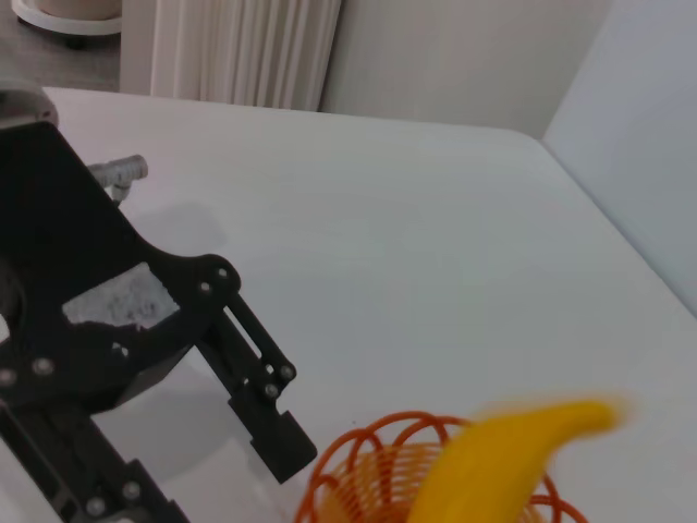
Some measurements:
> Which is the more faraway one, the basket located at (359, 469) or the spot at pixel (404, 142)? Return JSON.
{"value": "spot at pixel (404, 142)"}
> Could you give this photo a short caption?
A black robot gripper hovers over a white table beside an orange basket and a curved yellow object.
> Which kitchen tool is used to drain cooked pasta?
A colander
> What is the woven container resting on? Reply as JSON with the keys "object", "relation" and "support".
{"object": "orange basket", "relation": "on", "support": "white table"}
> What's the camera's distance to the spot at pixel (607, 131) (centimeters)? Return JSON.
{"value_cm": 54.7}
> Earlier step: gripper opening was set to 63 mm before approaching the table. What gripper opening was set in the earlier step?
63 mm
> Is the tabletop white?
Yes, the tabletop is white.
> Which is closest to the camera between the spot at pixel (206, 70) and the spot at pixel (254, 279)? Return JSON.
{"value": "spot at pixel (254, 279)"}
